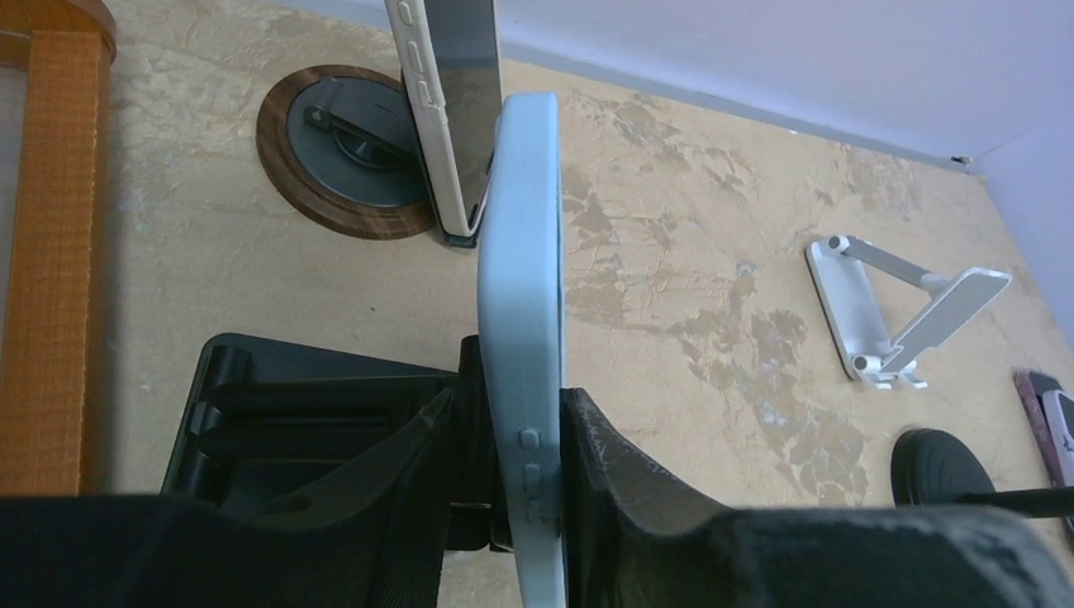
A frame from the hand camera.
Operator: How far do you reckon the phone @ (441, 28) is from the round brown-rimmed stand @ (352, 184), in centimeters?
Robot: Roughly 9.3 cm
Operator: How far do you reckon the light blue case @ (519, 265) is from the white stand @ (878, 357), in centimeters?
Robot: Roughly 38.2 cm
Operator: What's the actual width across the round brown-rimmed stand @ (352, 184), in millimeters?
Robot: Roughly 53 mm
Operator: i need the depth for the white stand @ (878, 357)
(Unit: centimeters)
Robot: Roughly 38.1 cm
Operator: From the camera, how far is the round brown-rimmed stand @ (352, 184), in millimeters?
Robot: Roughly 238 mm
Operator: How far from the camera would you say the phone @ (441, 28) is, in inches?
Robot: Roughly 6.6 in
